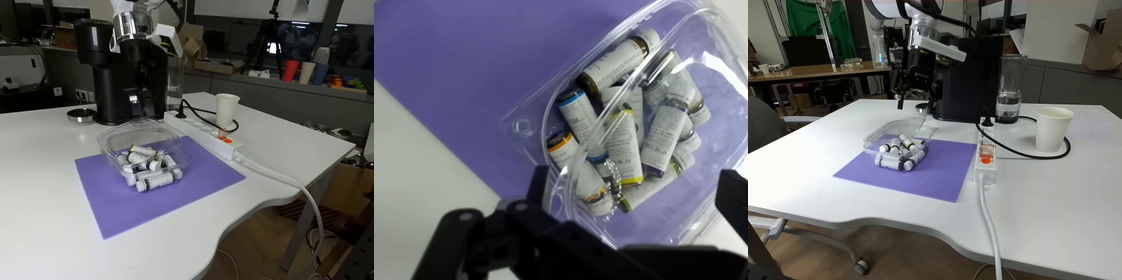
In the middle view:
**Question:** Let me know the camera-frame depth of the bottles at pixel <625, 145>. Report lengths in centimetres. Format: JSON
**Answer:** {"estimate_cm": 24.0}

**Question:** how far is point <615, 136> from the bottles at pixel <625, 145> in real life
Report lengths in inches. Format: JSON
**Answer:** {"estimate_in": 0.4}

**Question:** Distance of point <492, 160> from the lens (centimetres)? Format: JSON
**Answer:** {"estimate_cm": 24.6}

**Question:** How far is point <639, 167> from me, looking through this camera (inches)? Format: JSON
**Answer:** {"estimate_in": 9.7}

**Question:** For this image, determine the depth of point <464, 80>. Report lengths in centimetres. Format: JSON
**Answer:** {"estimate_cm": 23.5}

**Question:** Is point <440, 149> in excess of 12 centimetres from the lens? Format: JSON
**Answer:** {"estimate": true}

